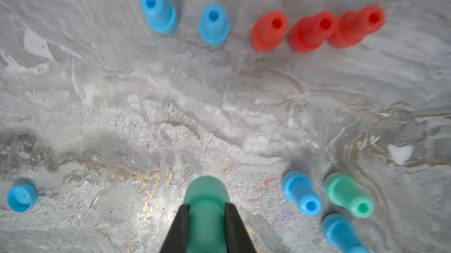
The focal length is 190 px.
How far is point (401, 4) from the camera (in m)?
0.17
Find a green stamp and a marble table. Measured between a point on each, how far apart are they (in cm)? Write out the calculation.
Green stamp: pixel (348, 195), depth ≈ 15.5 cm
Marble table: pixel (120, 104), depth ≈ 18.8 cm
Difference in the image plane ≈ 20.9 cm
Depth difference = 18.8 - 15.5 = 3.3 cm
Distance = √(difference in the image plane² + depth difference²) = √(20.9² + 3.3²) = 21.2 cm
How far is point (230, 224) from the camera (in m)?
0.08
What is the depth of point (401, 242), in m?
0.18
